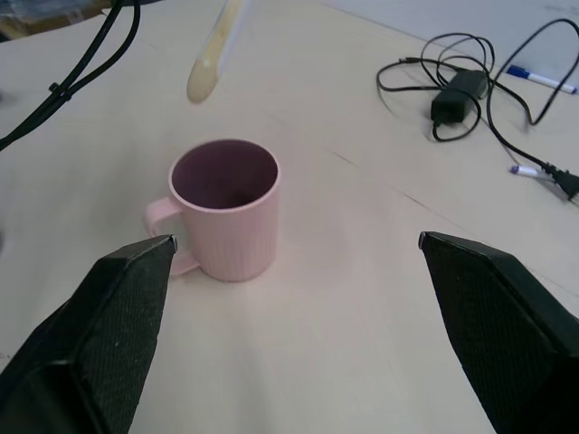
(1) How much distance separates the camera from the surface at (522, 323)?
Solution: Roughly 62 millimetres.
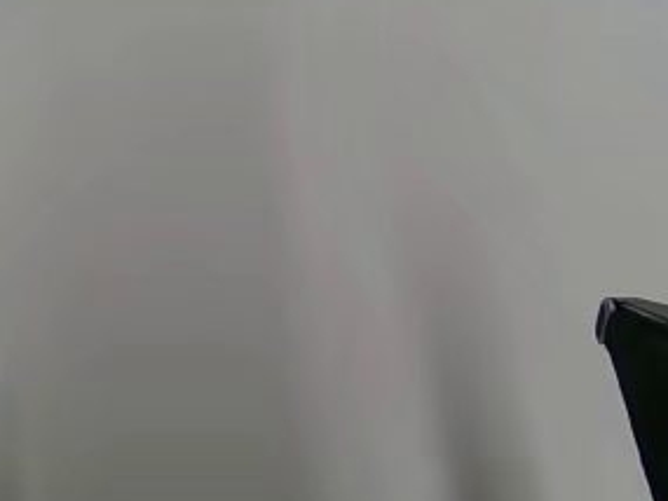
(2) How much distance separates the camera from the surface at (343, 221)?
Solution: Roughly 181 millimetres.
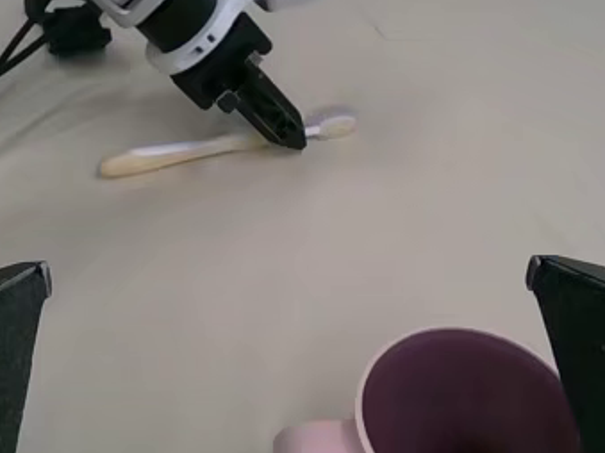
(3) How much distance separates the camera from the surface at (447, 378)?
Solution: Roughly 266 millimetres.
